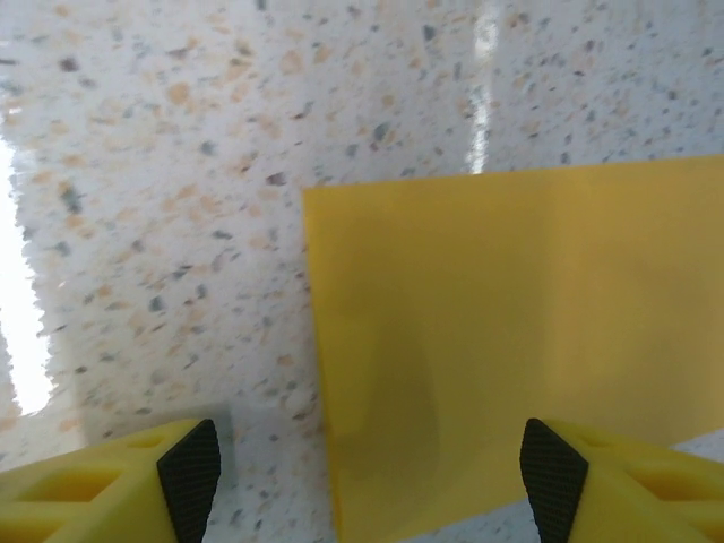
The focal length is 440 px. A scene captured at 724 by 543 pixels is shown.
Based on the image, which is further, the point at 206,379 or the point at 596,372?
the point at 596,372

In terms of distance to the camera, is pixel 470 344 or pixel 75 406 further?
pixel 470 344

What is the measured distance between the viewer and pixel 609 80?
11.2 cm

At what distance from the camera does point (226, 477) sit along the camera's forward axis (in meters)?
0.104

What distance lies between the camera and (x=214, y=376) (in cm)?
9.7

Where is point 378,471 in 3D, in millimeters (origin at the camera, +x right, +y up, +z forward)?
(4, -52, 119)

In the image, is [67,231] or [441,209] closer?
[67,231]

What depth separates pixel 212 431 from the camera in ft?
0.292

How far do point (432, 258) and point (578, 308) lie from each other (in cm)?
5.1

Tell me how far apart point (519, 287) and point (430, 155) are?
0.044m

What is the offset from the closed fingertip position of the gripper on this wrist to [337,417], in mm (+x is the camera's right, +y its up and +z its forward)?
(-8, -1, 17)

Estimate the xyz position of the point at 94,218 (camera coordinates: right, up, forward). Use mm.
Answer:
(-51, 11, 83)

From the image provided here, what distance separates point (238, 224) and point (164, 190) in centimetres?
1.5

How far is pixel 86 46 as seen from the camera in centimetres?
7.6

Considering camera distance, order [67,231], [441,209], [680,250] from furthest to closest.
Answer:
1. [680,250]
2. [441,209]
3. [67,231]

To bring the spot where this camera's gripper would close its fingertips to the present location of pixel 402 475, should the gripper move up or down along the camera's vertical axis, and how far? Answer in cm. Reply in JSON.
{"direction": "down", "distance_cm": 2.0}

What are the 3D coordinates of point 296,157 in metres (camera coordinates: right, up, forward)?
(-0.014, 0.025, 0.092)

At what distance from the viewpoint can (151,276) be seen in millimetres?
88

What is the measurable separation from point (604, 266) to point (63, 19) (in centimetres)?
13.7

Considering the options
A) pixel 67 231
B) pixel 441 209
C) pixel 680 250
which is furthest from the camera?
pixel 680 250

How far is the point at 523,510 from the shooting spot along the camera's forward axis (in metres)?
0.142

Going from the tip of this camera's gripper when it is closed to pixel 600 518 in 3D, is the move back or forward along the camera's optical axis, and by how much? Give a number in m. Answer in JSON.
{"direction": "back", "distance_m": 0.030}

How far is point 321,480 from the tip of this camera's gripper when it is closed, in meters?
0.030

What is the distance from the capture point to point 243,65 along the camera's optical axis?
3.32 inches

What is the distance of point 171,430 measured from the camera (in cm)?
8.2

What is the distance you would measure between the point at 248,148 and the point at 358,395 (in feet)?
0.208

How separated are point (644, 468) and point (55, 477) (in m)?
0.090
